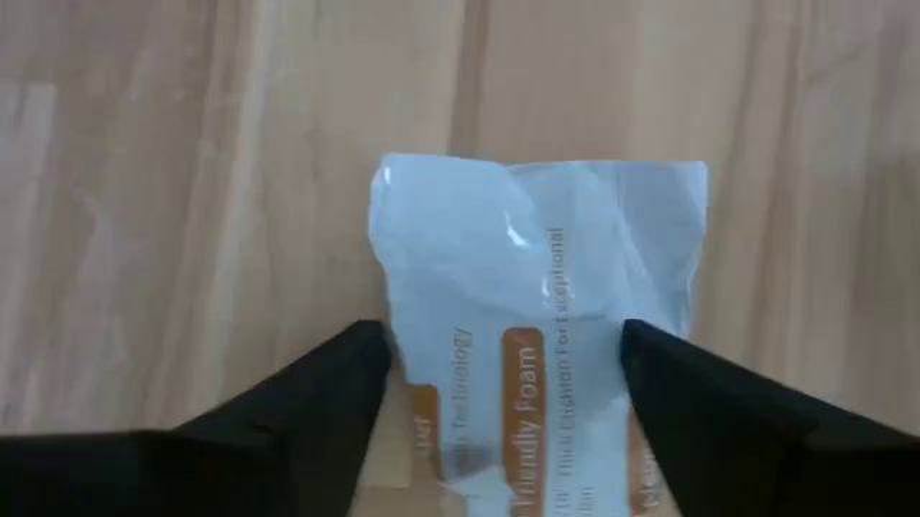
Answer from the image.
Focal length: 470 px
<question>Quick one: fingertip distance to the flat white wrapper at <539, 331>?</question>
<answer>Approximately 14 mm.</answer>
